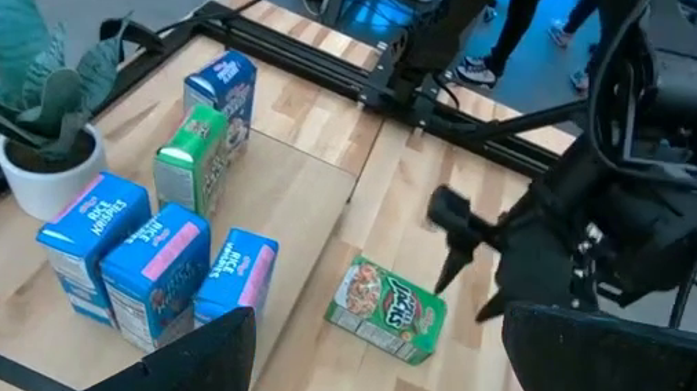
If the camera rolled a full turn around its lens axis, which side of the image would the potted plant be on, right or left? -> left
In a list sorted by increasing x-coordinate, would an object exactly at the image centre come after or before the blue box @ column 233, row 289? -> after
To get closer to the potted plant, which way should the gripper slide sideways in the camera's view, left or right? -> left
